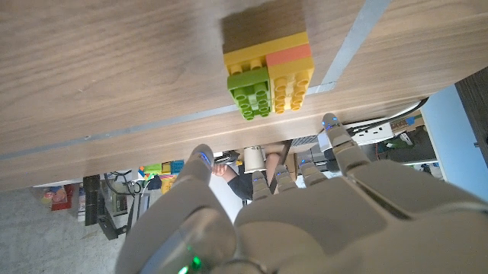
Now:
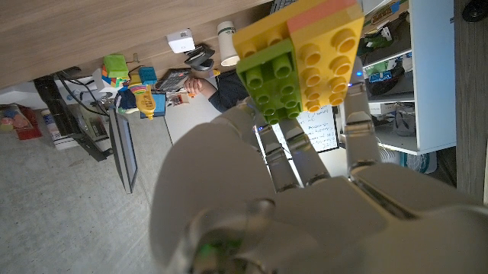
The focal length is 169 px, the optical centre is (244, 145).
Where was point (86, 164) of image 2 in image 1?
[98, 236]
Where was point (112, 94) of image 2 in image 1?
[143, 181]
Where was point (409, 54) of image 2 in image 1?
[436, 164]
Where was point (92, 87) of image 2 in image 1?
[128, 175]
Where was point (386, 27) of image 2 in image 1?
[404, 133]
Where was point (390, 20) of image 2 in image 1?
[408, 130]
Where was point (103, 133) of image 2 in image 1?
[123, 209]
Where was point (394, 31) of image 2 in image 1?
[413, 136]
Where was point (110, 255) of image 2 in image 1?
out of view
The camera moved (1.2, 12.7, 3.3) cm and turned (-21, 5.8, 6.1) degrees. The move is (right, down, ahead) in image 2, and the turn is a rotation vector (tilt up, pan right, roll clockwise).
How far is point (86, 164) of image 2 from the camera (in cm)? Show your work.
Same point in image 1: (98, 236)
Lens distortion: small, but non-square pixels can throw off triangulation
Depth by eye ≈ 113.9 cm
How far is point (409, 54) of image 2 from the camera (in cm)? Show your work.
Same point in image 1: (436, 164)
Lens distortion: small, but non-square pixels can throw off triangulation
Depth by eye ≈ 114.4 cm
